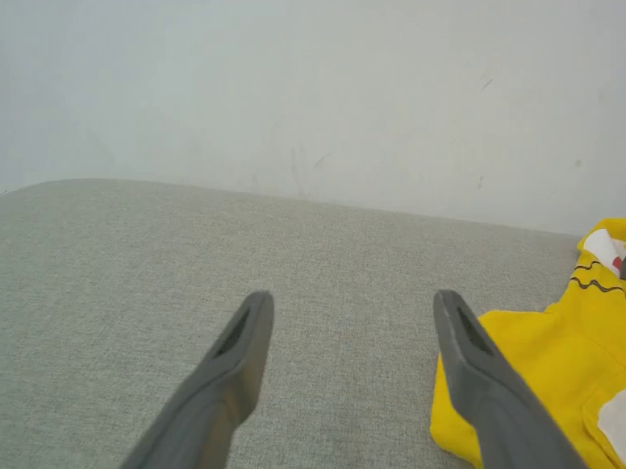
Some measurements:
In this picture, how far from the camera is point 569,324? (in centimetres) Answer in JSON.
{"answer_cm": 24.7}

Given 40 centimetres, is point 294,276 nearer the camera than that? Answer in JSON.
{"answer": true}

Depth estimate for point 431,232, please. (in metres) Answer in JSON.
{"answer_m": 0.382}

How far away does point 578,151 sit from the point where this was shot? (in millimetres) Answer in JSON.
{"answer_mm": 514}

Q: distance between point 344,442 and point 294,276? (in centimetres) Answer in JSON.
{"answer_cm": 13.4}

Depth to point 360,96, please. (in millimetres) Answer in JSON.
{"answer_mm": 528}

